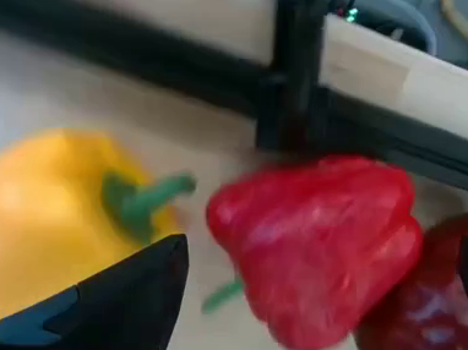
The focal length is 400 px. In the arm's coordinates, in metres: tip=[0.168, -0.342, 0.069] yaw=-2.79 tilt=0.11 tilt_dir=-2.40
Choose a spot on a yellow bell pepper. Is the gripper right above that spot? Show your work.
Yellow bell pepper: at (22, 246)
Going straight down, the gripper lands at: (316, 219)
Gap right in the picture: about -0.093 m
Gap up in the picture: about -0.003 m
Picture right, in the arm's axes = (cos(yaw), sin(yaw)) = (cos(-2.79), sin(-2.79)) = (-0.939, -0.344)
Picture up, in the arm's axes = (-sin(yaw), cos(yaw)) = (0.344, -0.939)
Move = gap right * picture right + gap up * picture up = -0.093 * (-0.939, -0.344) + (-0.003) * (0.344, -0.939) = (0.086, 0.035) m
New position = tip + move = (0.168, -0.342) + (0.086, 0.035) = (0.254, -0.307) m
Distance to move = sqrt(0.086^2 + 0.035^2) = 0.093 m
Lined up (within 0.02 m)? 0.093 >= 0.02, so no
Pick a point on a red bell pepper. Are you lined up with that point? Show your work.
Red bell pepper: at (316, 258)
Going straight down, the gripper lands at: (316, 219)
Gap right in the picture: about 0.000 m
Gap up in the picture: about -0.013 m
Picture right, in the arm's axes = (cos(yaw), sin(yaw)) = (cos(-2.79), sin(-2.79)) = (-0.939, -0.344)
Picture up, in the arm's axes = (-sin(yaw), cos(yaw)) = (0.344, -0.939)
Move = gap right * picture right + gap up * picture up = 0.000 * (-0.939, -0.344) + (-0.013) * (0.344, -0.939) = (-0.004, 0.012) m
New position = tip + move = (0.168, -0.342) + (-0.004, 0.012) = (0.164, -0.330) m
Distance to move = sqrt((-0.004)^2 + 0.012^2) = 0.013 m
Lined up (within 0.02 m)? 0.013 < 0.02, so yes
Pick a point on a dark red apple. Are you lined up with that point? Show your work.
Dark red apple: at (444, 320)
Going straight down, the gripper lands at: (316, 219)
Gap right in the picture: about 0.055 m
Gap up in the picture: about -0.049 m
Picture right, in the arm's axes = (cos(yaw), sin(yaw)) = (cos(-2.79), sin(-2.79)) = (-0.939, -0.344)
Picture up, in the arm's axes = (-sin(yaw), cos(yaw)) = (0.344, -0.939)
Move = gap right * picture right + gap up * picture up = 0.055 * (-0.939, -0.344) + (-0.049) * (0.344, -0.939) = (-0.069, 0.027) m
New position = tip + move = (0.168, -0.342) + (-0.069, 0.027) = (0.099, -0.315) m
Distance to move = sqrt((-0.069)^2 + 0.027^2) = 0.074 m
Lined up (within 0.02 m)? 0.074 >= 0.02, so no
